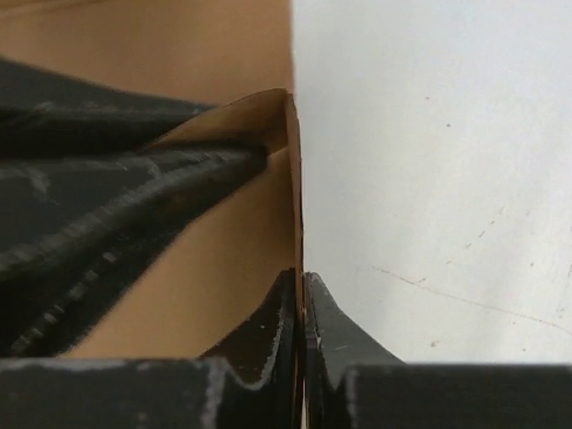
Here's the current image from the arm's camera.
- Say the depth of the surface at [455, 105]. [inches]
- Close to 10.3 inches.
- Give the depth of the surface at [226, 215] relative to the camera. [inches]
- The surface at [226, 215] sits about 7.3 inches away.
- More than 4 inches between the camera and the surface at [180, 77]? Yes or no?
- yes
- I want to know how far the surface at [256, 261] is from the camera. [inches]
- 7.2 inches from the camera.
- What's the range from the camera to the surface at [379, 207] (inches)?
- 10.1 inches from the camera.
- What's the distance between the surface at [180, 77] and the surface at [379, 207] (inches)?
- About 4.9 inches.
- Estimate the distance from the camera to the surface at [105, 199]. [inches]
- 3.4 inches from the camera.
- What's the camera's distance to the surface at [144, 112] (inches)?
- 4.4 inches.
